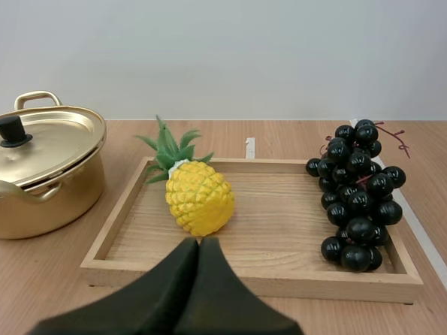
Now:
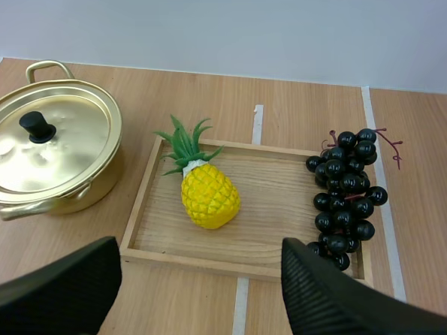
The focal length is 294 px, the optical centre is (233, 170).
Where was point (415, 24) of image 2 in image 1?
[384, 50]
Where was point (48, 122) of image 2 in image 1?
[26, 133]
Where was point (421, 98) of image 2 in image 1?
[410, 124]
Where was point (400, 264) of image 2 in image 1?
out of view
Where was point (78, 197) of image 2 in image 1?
[42, 198]
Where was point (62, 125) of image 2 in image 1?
[40, 134]
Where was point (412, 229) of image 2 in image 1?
[446, 228]
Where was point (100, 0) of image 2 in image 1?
[99, 52]
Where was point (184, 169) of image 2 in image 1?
[170, 170]
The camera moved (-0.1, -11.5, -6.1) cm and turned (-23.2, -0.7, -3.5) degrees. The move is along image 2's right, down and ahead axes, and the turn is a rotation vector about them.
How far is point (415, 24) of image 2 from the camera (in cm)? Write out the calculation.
Same point in image 1: (384, 50)
Lens distortion: small
Without the rotation = (384, 50) rotated by (23.2, 0.7, 3.5) degrees = (450, -115)
Disparity in y = -115 - 24 = -139 px
Pixels from centre = -115 - 170 = -285 px
Depth = (focal length * move down - pixels from centre * move ahead) / disparity = (294 * (-11.5) - (-285) * (-6.1)) / (-139) = (-3381 - 1738.5) / (-139) = -5119.5 / (-139) = 36.8 cm
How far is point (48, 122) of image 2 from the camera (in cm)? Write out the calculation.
Same point in image 1: (26, 133)
Lens distortion: small
Without the rotation = (26, 133) rotated by (23.2, 0.7, 3.5) degrees = (6, -17)
Disparity in y = -17 - 122 = -139 px
Pixels from centre = -17 - 170 = -187 px
Depth = (focal length * move down - pixels from centre * move ahead) / disparity = (294 * (-11.5) - (-187) * (-6.1)) / (-139) = (-3381 - 1140.7) / (-139) = -4521.7 / (-139) = 32.5 cm
